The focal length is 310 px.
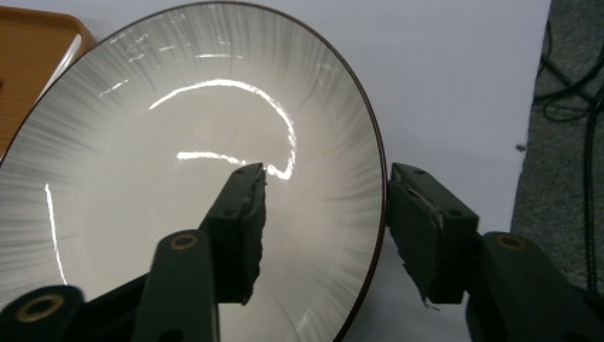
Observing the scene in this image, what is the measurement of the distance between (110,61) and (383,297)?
0.176 meters

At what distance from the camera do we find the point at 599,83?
745 millimetres

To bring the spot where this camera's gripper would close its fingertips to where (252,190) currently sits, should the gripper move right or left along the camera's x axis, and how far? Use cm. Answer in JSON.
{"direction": "left", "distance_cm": 2.2}

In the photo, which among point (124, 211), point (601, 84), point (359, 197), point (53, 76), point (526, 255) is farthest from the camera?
point (601, 84)

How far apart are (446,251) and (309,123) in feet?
0.274

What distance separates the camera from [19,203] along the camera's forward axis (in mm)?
151

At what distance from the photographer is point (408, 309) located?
123mm

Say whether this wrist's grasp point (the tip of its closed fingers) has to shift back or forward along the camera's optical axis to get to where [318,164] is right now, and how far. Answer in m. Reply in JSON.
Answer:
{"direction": "forward", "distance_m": 0.020}

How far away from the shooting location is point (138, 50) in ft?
0.528

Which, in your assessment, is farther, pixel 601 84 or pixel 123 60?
pixel 601 84

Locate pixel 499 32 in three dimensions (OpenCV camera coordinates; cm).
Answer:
(9.2, -6.4, 14.3)

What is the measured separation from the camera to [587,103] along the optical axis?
0.738 meters

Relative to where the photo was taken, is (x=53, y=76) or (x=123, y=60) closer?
(x=123, y=60)

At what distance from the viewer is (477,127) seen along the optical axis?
132mm

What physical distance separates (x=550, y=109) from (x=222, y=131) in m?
0.897

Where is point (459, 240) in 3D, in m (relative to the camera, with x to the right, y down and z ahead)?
(0.036, 0.016, 0.069)

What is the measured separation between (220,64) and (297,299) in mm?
119

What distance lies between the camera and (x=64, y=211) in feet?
0.518

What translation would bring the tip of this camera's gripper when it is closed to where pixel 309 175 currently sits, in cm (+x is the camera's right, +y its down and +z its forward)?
(-0.5, -0.4, 2.0)

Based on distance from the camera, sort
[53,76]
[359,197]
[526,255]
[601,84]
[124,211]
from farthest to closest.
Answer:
[601,84], [53,76], [124,211], [359,197], [526,255]

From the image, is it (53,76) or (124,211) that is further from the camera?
(53,76)

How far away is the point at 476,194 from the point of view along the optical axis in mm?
124

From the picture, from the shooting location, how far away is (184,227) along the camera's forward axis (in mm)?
142

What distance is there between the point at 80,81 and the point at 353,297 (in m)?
0.169

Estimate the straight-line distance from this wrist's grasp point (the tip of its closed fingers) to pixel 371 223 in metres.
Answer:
0.026

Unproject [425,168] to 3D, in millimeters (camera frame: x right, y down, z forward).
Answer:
(53, -1, 132)

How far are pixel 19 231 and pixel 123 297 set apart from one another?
0.443 feet
